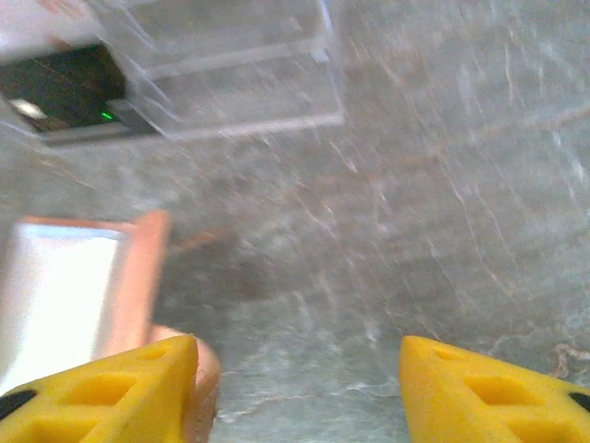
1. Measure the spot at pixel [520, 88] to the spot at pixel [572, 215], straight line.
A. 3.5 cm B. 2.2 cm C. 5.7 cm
C.
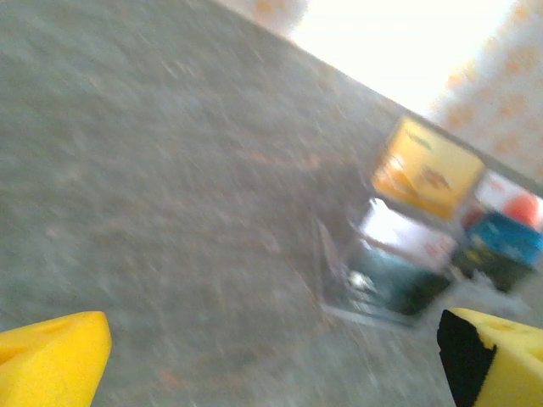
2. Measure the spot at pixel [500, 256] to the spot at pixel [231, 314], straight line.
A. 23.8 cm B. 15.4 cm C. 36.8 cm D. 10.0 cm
A.
